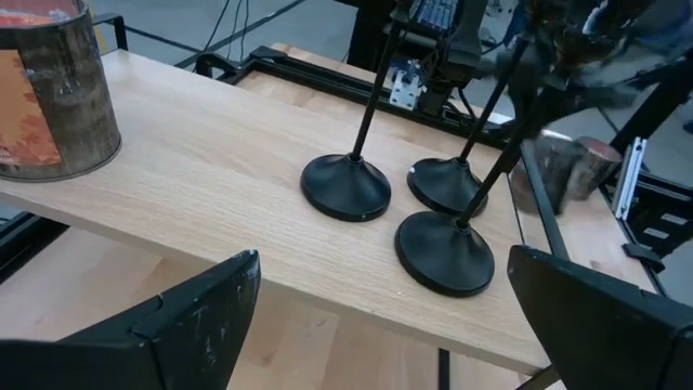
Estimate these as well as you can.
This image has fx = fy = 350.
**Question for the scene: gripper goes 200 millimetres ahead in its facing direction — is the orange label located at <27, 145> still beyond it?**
No.

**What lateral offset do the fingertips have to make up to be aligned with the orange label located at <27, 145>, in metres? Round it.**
Roughly 0.18 metres to the left for the orange label located at <27, 145>.

